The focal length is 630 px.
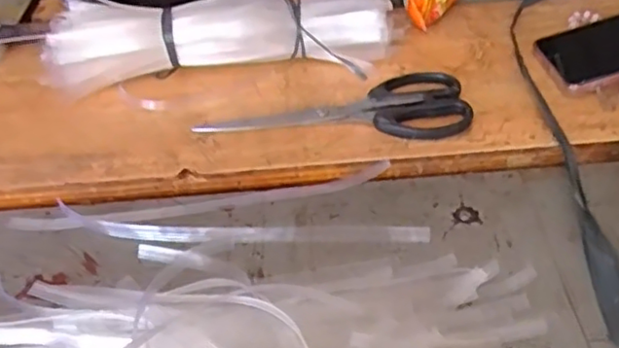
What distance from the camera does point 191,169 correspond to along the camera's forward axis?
44.4cm

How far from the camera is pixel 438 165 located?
1.430ft

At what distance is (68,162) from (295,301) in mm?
202

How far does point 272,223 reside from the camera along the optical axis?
413 millimetres

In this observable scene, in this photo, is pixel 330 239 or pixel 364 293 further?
pixel 330 239

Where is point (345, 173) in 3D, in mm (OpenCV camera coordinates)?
(26, 0, 434)

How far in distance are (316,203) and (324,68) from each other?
0.487ft

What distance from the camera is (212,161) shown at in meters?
0.444

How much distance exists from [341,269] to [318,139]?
11.1 centimetres

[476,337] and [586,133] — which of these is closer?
[476,337]

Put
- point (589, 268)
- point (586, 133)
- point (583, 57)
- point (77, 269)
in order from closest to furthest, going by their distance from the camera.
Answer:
point (589, 268) → point (77, 269) → point (586, 133) → point (583, 57)

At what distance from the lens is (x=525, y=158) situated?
1.430ft

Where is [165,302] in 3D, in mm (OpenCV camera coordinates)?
(-78, 71, 348)

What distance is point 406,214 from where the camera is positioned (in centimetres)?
40.6

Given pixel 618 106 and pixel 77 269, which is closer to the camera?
pixel 77 269

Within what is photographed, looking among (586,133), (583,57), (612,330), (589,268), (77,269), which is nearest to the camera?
(612,330)

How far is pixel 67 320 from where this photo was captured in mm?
352

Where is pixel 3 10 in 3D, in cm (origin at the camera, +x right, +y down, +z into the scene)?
(-27.8, -14.8, 62.0)

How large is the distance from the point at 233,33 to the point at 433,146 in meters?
0.185

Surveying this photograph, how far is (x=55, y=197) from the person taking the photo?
0.439 m

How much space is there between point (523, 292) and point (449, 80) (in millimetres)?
195

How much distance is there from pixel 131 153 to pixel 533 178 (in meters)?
0.280

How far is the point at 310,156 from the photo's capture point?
0.441m
